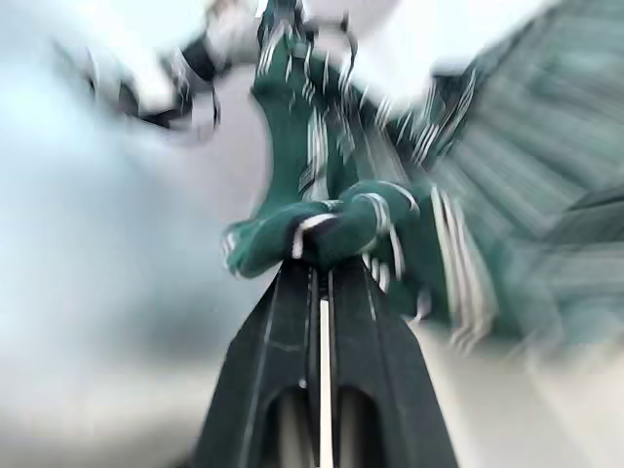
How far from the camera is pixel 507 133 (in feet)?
0.675

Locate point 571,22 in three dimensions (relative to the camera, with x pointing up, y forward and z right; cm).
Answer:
(17.0, 21.9, 19.5)

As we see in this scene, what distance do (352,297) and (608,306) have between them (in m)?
0.151

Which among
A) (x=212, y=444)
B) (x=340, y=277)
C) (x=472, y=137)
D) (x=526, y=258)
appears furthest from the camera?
(x=472, y=137)

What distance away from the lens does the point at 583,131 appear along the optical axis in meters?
0.178

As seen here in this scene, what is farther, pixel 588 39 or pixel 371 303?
pixel 588 39

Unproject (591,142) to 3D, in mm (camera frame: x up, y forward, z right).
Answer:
(60, 171, 161)

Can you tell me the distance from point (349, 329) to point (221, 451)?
0.100 ft

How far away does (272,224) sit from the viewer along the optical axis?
0.252ft

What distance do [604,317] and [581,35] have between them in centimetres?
20.6

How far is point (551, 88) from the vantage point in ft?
0.666

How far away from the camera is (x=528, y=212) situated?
0.170m

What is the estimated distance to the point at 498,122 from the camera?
0.703 feet

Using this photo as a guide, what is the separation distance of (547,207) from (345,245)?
6.02 inches

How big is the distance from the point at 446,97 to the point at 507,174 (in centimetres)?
9.9

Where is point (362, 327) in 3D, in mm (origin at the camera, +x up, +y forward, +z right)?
(-17, 62, 9)

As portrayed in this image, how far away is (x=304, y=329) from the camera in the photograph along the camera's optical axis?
0.199 ft

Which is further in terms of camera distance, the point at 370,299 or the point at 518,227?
the point at 518,227

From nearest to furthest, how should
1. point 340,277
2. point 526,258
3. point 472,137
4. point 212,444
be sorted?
point 212,444, point 340,277, point 526,258, point 472,137

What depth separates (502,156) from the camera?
0.198 meters

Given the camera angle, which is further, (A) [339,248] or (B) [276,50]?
(B) [276,50]

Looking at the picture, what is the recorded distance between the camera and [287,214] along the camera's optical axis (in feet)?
0.261

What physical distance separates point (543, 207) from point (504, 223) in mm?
22
